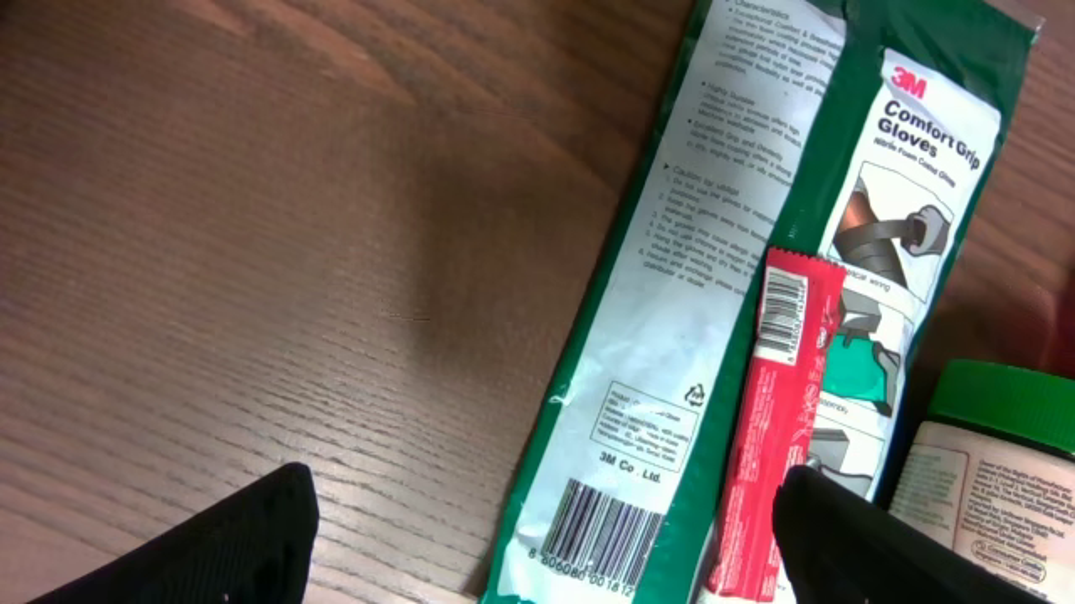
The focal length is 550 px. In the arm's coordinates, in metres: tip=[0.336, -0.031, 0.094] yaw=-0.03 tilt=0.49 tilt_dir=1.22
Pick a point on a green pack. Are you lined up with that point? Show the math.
Green pack: pixel (837, 108)
Where the gripper would land: (491, 395)
Error right in the picture ≈ 0.125 m
Error up in the picture ≈ 0.107 m
Picture right, in the arm's axes = (cos(yaw), sin(yaw)) = (cos(-0.03), sin(-0.03)) = (1.000, -0.030)
Picture up, in the arm's axes = (-sin(yaw), cos(yaw)) = (0.030, 1.000)
Move = error right × picture right + error up × picture up = 0.125 × (1.000, -0.030) + 0.107 × (0.030, 1.000) = (0.128, 0.103) m
Target = tip + move = (0.336, -0.031) + (0.128, 0.103) = (0.464, 0.072) m
Length of the move = √(0.128² + 0.103²) = 0.164 m
Lined up (within 0.02 m)? 0.164 ≥ 0.02, so no
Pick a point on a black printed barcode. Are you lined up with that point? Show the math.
Black printed barcode: pixel (602, 534)
Where the gripper would land: (491, 395)
Error right in the picture ≈ 0.038 m
Error up in the picture ≈ -0.048 m
Picture right, in the arm's axes = (cos(yaw), sin(yaw)) = (cos(-0.03), sin(-0.03)) = (1.000, -0.030)
Picture up, in the arm's axes = (-sin(yaw), cos(yaw)) = (0.030, 1.000)
Move = error right × picture right + error up × picture up = 0.038 × (1.000, -0.030) + (-0.048) × (0.030, 1.000) = (0.037, -0.049) m
Target = tip + move = (0.336, -0.031) + (0.037, -0.049) = (0.373, -0.080) m
Length of the move = √(0.037² + (-0.049)²) = 0.061 m
Lined up (within 0.02 m)? 0.061 ≥ 0.02, so no
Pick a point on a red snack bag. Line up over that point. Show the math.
Red snack bag: pixel (803, 279)
Where the gripper would land: (491, 395)
Error right in the picture ≈ 0.111 m
Error up in the picture ≈ 0.043 m
Picture right, in the arm's axes = (cos(yaw), sin(yaw)) = (cos(-0.03), sin(-0.03)) = (1.000, -0.030)
Picture up, in the arm's axes = (-sin(yaw), cos(yaw)) = (0.030, 1.000)
Move = error right × picture right + error up × picture up = 0.111 × (1.000, -0.030) + 0.043 × (0.030, 1.000) = (0.112, 0.040) m
Target = tip + move = (0.336, -0.031) + (0.112, 0.040) = (0.448, 0.009) m
Length of the move = √(0.112² + 0.040²) = 0.119 m
Already lined up (within 0.02 m)? 0.119 ≥ 0.02, so no
